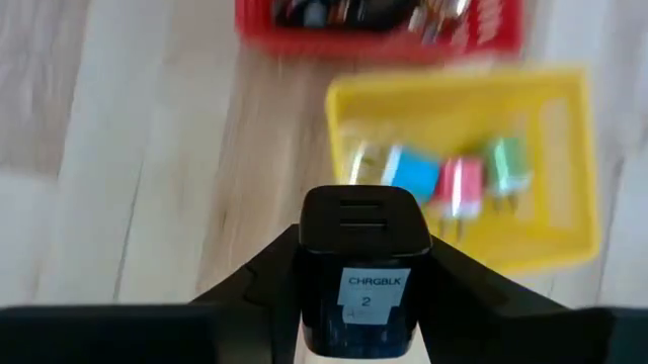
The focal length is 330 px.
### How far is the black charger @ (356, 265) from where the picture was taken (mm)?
77

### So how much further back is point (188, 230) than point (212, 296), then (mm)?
143

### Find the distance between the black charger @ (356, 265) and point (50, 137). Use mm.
206

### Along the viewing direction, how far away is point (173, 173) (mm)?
201

